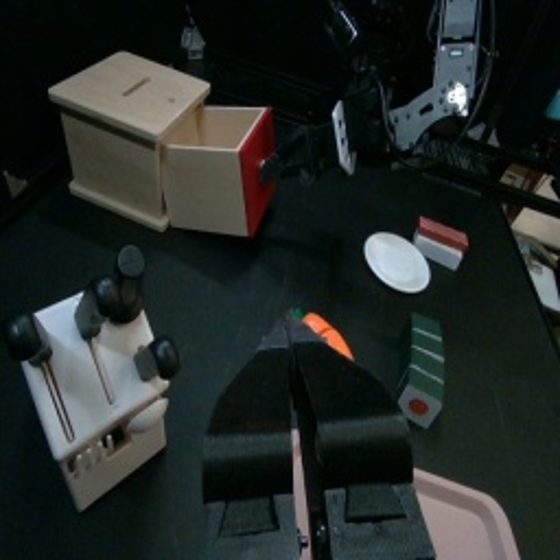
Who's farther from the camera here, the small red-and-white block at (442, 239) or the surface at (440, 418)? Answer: The small red-and-white block at (442, 239).
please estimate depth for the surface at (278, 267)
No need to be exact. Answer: 0.43 m.
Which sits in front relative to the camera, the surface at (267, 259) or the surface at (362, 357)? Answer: The surface at (362, 357).
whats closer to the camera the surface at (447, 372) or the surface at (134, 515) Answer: The surface at (134, 515).
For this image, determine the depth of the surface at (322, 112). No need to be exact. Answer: 0.66 m.
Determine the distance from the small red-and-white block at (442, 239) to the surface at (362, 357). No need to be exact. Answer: 0.21 m.
